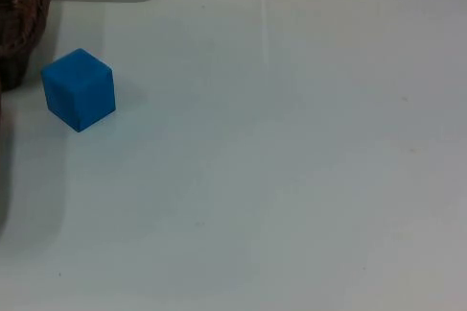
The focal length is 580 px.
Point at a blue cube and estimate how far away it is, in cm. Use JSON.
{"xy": [79, 83], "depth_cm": 53.7}
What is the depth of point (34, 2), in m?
0.60
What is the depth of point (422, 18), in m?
0.69
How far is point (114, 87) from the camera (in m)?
0.61
